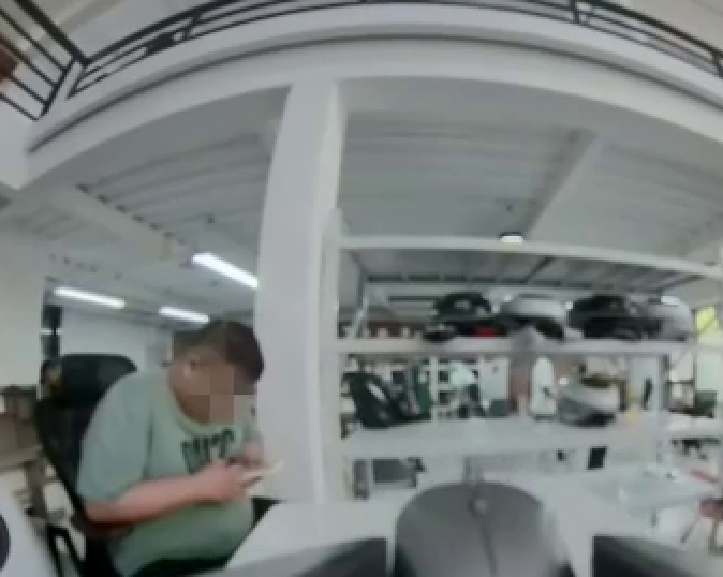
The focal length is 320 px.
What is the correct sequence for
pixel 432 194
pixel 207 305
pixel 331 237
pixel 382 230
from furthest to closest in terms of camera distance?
pixel 207 305 > pixel 382 230 > pixel 432 194 > pixel 331 237

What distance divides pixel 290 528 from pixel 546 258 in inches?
52.45

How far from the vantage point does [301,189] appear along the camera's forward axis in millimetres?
1378

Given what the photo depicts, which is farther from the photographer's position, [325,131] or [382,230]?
[382,230]

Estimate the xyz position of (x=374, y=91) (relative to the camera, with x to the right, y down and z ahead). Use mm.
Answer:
(9, -923, 1531)

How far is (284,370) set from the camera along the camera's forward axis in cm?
121.1

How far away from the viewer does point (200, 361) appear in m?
0.847

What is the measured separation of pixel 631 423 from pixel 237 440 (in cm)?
173.7

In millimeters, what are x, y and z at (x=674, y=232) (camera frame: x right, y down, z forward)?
(3081, -830, 2400)

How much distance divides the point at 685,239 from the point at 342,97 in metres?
3.552

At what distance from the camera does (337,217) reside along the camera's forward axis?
142.9 cm

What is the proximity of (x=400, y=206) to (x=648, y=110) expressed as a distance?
2140mm

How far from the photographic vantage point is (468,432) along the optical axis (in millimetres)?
1353

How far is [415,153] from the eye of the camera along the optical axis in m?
2.301

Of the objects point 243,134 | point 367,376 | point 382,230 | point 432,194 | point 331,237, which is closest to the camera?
point 331,237

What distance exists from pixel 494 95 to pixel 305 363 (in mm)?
1433

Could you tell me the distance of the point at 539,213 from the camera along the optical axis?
2488 mm

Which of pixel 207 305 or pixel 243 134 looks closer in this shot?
pixel 243 134

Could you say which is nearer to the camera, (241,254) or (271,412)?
(271,412)

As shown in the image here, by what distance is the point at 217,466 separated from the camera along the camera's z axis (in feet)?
2.586

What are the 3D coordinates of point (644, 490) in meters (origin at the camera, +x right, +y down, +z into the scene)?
(1.350, 0.959, 0.958)

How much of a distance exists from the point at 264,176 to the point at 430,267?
5.740 feet

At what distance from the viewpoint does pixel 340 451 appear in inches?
46.34
